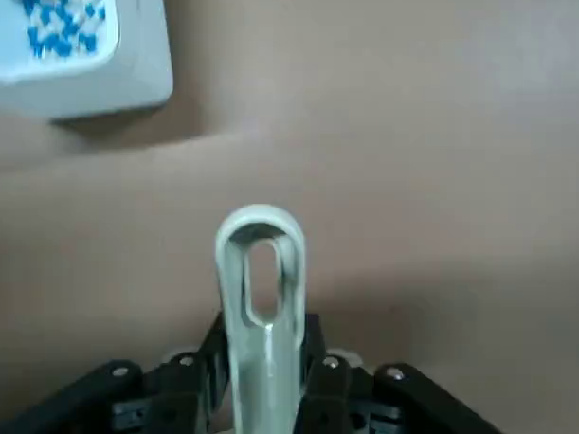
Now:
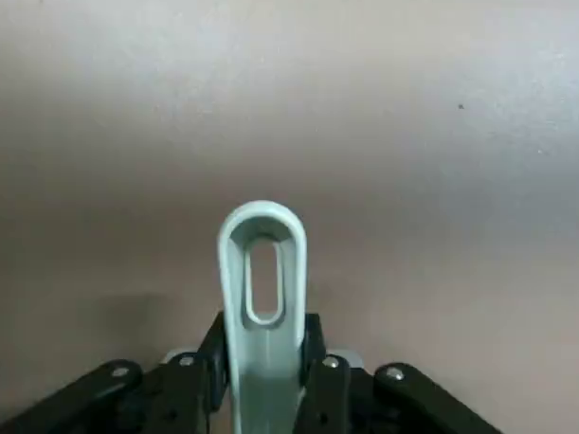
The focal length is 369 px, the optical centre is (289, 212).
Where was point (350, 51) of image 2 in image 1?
[316, 276]
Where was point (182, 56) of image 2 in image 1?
[204, 289]
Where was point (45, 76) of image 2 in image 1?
[119, 310]
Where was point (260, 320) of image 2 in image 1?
moved
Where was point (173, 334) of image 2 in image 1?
out of view
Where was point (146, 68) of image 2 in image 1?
[182, 300]
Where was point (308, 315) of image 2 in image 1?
on the gripper
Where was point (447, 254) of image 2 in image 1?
hidden
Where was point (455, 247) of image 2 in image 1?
hidden
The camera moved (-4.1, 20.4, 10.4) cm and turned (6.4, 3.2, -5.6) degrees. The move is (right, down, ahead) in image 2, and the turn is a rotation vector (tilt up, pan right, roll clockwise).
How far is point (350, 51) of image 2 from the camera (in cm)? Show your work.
Same point in image 1: (316, 276)
Lens distortion: small
With the camera's turn undone = (316, 276) rotated by (-6.4, -3.2, 5.6) degrees = (287, 321)
Disparity in y = 321 − 51 = 270 px
Pixels from centre = 321 − 212 = 109 px
Depth = (focal length × move down − pixels from centre × move ahead) / disparity = (369 × 20.4 − 109 × 10.4) / 270 = (7527.6 − 1133.6) / 270 = 6394 / 270 = 23.7 cm
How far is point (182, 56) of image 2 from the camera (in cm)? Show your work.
Same point in image 1: (204, 289)
Lens distortion: small
With the camera's turn undone = (204, 289) rotated by (-6.4, -3.2, 5.6) degrees = (170, 325)
Disparity in y = 325 − 56 = 269 px
Pixels from centre = 325 − 212 = 113 px
Depth = (focal length × move down − pixels from centre × move ahead) / disparity = (369 × 20.4 − 113 × 10.4) / 269 = (7527.6 − 1175.2) / 269 = 6352.4 / 269 = 23.6 cm
